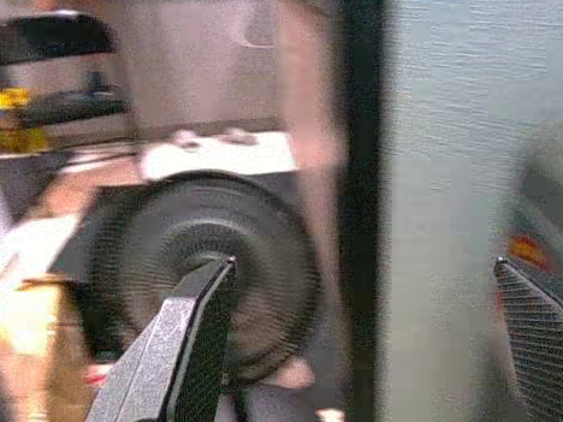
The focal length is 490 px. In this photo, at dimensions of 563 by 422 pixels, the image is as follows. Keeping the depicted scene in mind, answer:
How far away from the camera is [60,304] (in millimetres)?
735

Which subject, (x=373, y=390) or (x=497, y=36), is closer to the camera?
(x=497, y=36)

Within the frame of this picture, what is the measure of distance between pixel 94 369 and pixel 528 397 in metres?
0.798

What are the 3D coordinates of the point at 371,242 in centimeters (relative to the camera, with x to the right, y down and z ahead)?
(9.1, 3.1, 48.6)

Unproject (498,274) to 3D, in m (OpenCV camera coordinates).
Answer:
(0.049, 0.014, 0.106)

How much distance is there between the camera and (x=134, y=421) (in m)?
0.068

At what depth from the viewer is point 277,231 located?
26.35 inches

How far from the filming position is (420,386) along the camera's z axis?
0.572 metres

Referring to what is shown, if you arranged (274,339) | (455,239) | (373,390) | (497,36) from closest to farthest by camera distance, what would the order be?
1. (497,36)
2. (455,239)
3. (373,390)
4. (274,339)

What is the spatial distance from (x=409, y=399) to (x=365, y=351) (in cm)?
8.8

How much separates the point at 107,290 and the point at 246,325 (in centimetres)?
20.3

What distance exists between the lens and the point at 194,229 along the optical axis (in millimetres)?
691

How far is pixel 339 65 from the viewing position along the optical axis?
42.3 cm

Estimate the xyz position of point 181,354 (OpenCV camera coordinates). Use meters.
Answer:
(-0.016, 0.023, 0.078)

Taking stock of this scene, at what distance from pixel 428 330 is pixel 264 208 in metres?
0.270

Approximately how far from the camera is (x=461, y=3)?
0.360 meters

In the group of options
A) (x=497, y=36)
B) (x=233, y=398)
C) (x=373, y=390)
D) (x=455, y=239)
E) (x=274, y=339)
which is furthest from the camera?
(x=233, y=398)

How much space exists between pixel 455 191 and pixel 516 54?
5.08 inches

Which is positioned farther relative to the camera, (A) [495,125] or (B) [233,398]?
(B) [233,398]

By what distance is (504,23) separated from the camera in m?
0.369

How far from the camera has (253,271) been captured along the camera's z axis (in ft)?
2.254

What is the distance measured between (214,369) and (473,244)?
430mm

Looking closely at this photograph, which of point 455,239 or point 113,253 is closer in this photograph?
point 455,239
